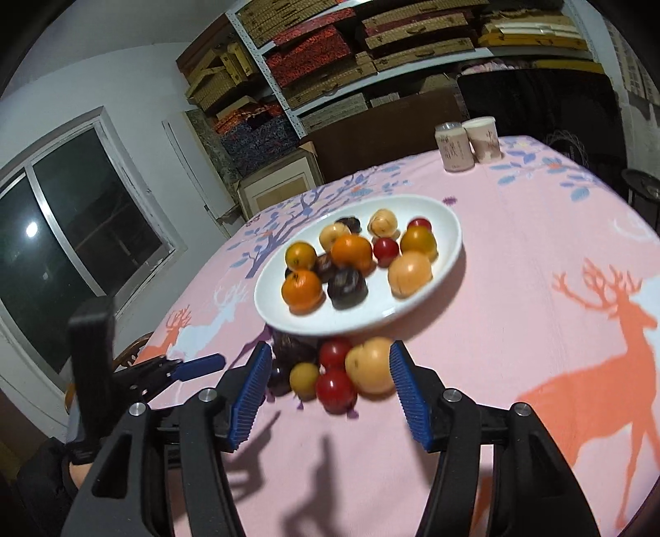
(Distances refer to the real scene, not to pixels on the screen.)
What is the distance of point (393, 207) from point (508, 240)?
6.84 inches

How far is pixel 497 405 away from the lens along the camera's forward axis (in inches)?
4.94

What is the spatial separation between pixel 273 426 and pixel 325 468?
2.55 inches

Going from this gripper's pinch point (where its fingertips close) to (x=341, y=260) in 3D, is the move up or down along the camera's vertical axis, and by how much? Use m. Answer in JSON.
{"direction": "up", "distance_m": 0.060}

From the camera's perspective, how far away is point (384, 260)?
10.73 inches

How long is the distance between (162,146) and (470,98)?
5.653 feet

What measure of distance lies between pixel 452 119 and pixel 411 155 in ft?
0.99

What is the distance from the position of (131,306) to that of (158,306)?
0.17 m

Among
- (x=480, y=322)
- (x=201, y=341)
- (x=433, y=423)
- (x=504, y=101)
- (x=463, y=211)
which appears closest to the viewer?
(x=433, y=423)

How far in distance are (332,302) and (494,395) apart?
0.608 feet

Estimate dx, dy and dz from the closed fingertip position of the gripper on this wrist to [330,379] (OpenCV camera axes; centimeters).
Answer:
(-0.2, 3.6, 4.9)

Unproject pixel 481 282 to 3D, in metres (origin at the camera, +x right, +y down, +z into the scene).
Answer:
(0.141, 0.001, 0.209)

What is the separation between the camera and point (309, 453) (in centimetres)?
15.9

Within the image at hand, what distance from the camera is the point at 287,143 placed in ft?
4.63

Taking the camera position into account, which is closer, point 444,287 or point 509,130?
point 444,287

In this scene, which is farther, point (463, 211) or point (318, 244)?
point (318, 244)

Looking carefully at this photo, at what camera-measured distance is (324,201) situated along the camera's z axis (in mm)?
588

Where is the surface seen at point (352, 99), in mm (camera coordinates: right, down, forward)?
(110, -977, 1109)

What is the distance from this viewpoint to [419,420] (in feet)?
0.23

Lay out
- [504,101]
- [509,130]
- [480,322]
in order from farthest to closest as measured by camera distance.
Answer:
1. [509,130]
2. [504,101]
3. [480,322]

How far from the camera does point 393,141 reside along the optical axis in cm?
114.4

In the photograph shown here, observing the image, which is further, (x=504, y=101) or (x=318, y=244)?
(x=504, y=101)

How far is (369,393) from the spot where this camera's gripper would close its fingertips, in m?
0.07

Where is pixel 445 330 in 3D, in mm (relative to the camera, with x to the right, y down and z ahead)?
(94, 40, 193)

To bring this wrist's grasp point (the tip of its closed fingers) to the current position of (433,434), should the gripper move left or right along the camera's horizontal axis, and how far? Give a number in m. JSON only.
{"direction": "right", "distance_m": 0.029}

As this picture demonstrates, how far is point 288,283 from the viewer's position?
270 millimetres

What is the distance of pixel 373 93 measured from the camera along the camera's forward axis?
1.08 metres
